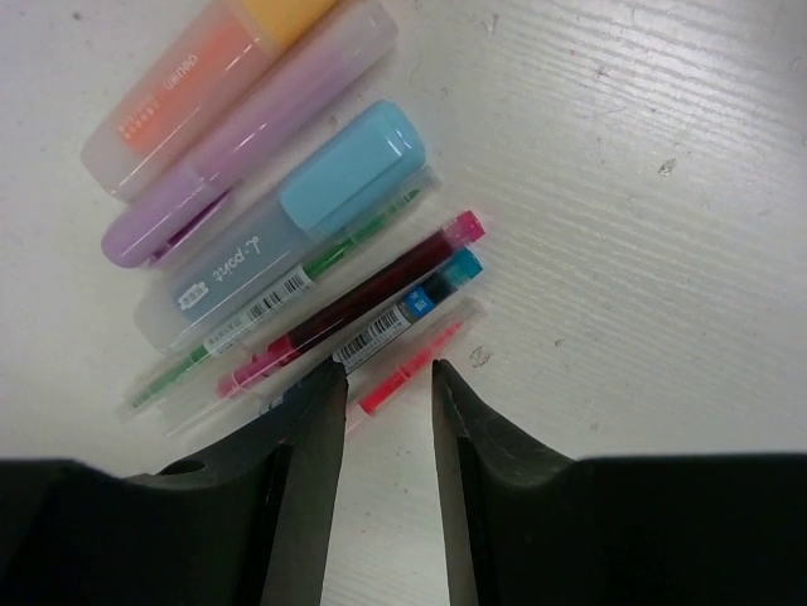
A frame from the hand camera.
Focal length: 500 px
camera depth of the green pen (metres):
0.17
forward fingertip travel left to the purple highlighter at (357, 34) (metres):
0.06
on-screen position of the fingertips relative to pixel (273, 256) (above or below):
below
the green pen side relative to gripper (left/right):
left
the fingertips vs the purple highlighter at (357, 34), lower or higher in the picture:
lower
